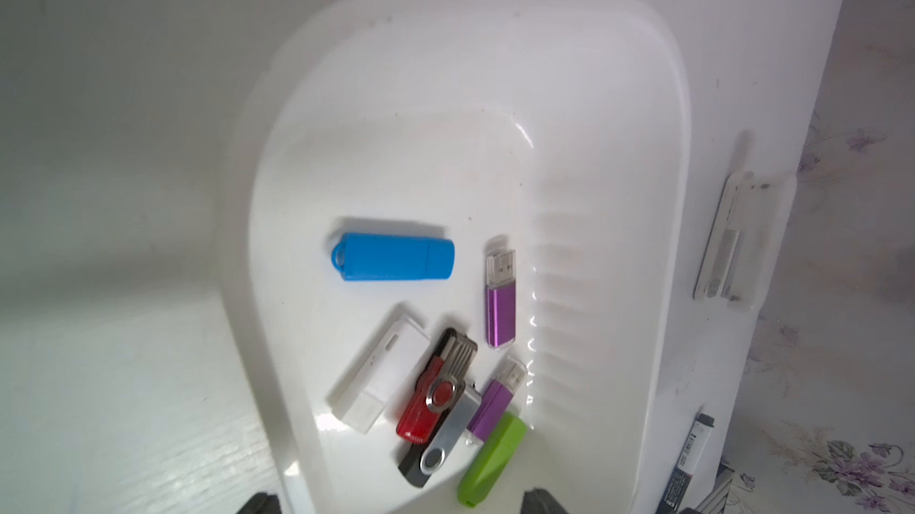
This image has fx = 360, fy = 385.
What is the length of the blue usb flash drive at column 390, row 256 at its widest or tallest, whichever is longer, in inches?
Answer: 2.1 in
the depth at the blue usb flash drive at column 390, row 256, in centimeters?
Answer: 14.7 cm
